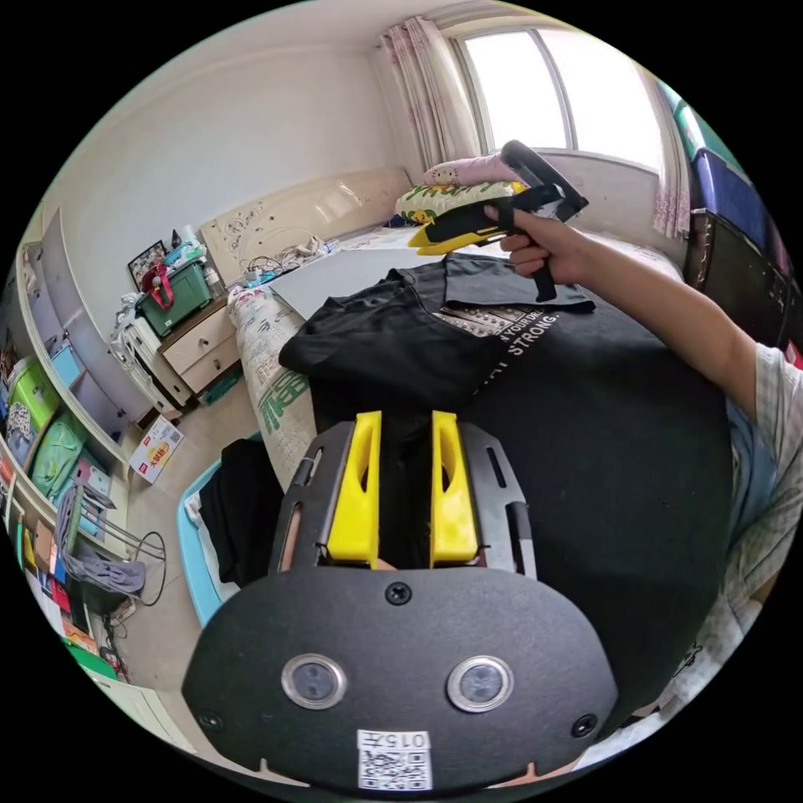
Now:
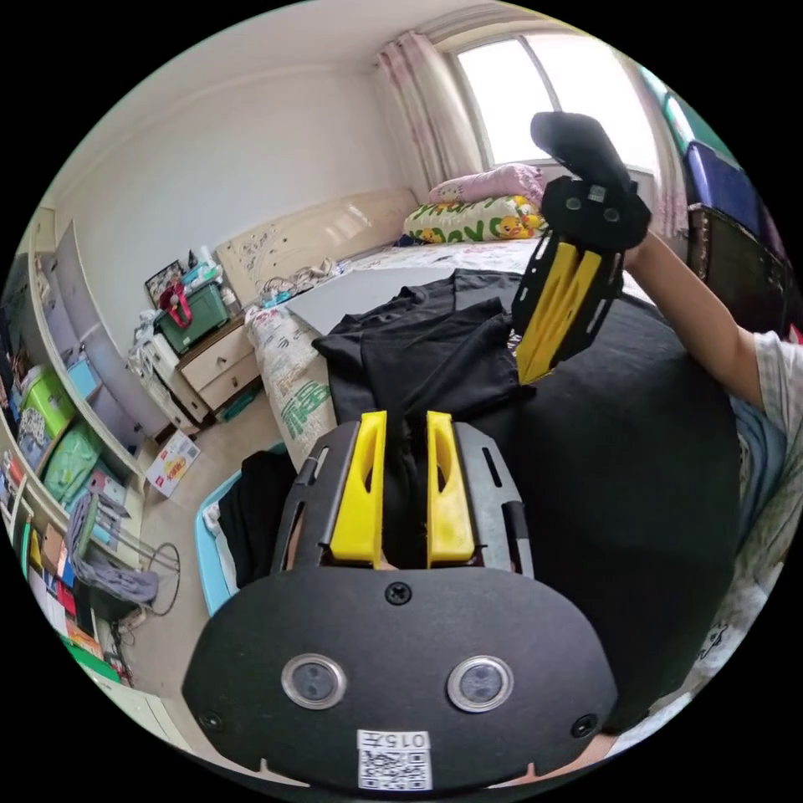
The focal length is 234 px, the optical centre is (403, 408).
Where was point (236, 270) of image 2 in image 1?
[220, 249]
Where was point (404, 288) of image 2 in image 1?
[392, 271]
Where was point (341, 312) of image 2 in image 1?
[325, 295]
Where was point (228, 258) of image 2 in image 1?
[213, 237]
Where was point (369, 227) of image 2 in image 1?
[360, 206]
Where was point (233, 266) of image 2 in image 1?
[218, 245]
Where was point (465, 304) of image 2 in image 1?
[457, 290]
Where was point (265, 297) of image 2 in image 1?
[249, 277]
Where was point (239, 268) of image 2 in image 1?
[224, 246]
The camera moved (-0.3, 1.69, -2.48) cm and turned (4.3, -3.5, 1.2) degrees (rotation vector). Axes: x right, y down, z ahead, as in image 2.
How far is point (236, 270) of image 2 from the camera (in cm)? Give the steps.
Match in image 1: (220, 249)
Lens distortion: too large to triangulate
Depth ~ 162.5 cm
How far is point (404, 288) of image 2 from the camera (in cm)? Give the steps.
Match in image 1: (392, 271)
Lens distortion: too large to triangulate
Depth ~ 63.7 cm
